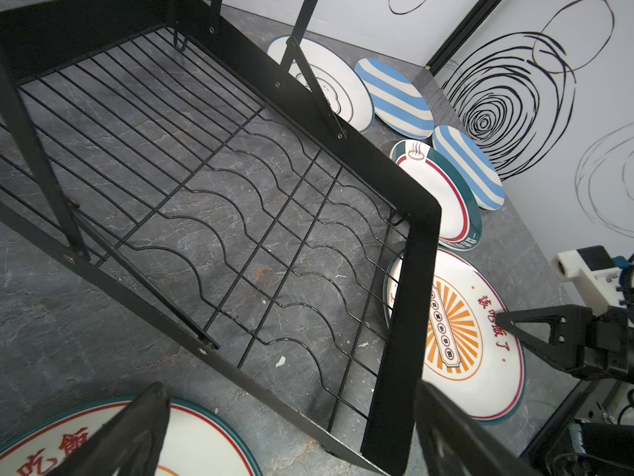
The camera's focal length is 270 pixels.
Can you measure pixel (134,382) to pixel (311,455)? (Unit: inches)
Roughly 6.0 in
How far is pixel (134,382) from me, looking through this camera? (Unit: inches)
Roughly 7.1 in
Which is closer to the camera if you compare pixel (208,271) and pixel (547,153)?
Pixel (208,271)
